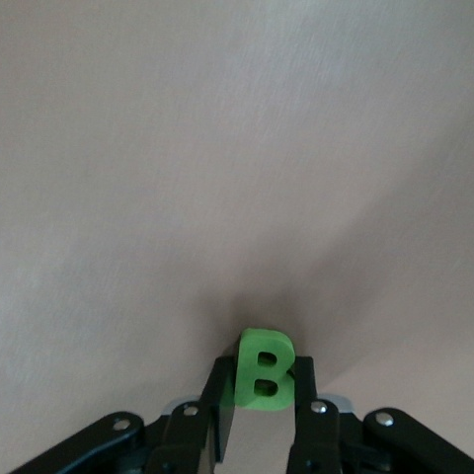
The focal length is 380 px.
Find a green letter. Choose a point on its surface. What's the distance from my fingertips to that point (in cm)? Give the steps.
Where the fingertips would meet: pixel (263, 377), depth ≈ 16.4 cm
Green letter: pixel (265, 385), depth ≈ 15.7 cm
Forward = object depth − fingertip depth = 15.7 − 16.4 = -0.7 cm
Right of the fingertips ≈ 0.1 cm
Down from the fingertips ≈ 0.1 cm
Distance = √(forward² + right² + down²) = √((-0.7)² + 0.1² + 0.1²) = 0.7 cm
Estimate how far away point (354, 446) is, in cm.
10.5
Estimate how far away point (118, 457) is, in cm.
10.1
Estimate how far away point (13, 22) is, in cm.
13.5
